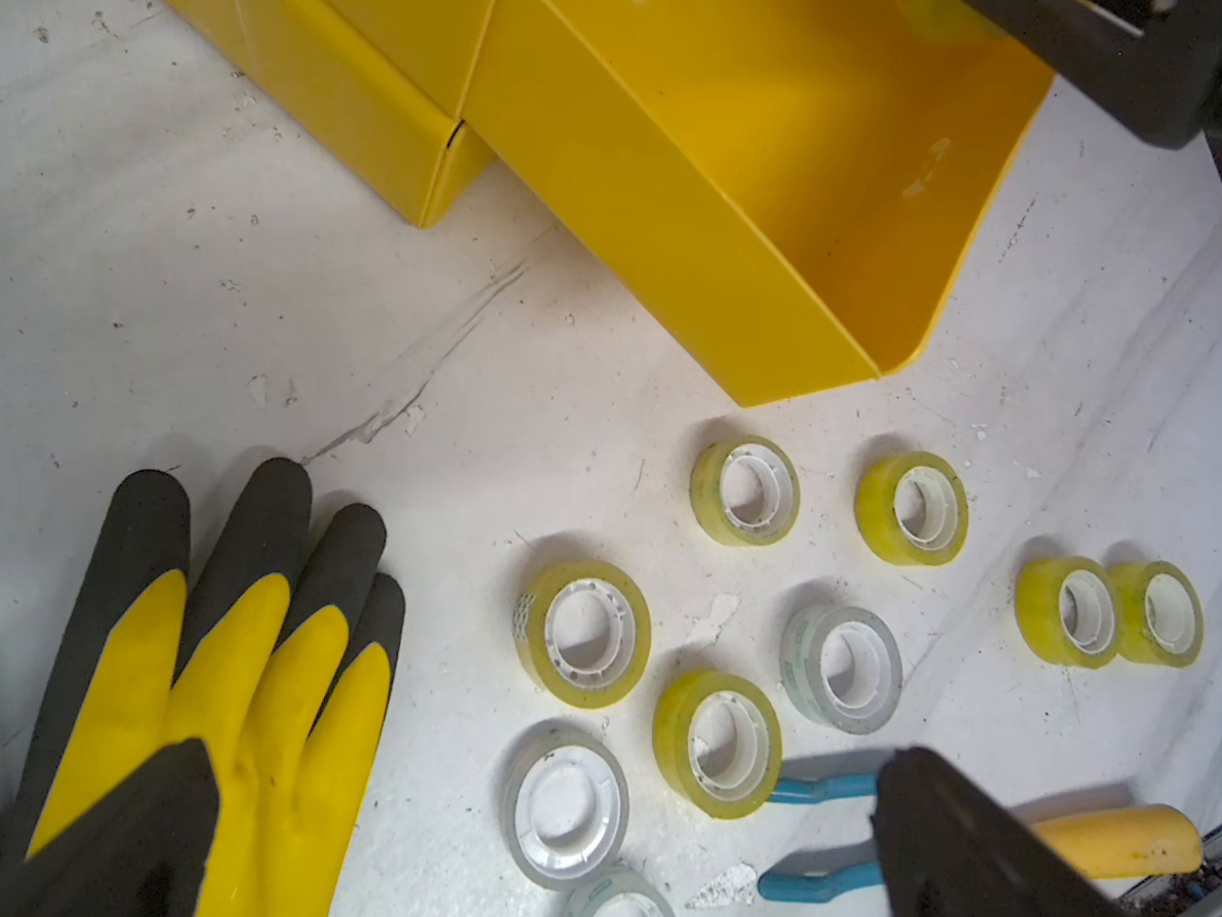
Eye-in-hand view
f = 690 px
The yellow-green tape roll near (717, 729) measures 2.0 inches across.
Between the glove and the yellow-tinted roll near (1161, 623), the nearer to the camera turns out to be the glove.
The yellow-tinted roll near (1161, 623) lies at a distance from the yellow-green tape roll near (717, 729) of about 10.3 inches.
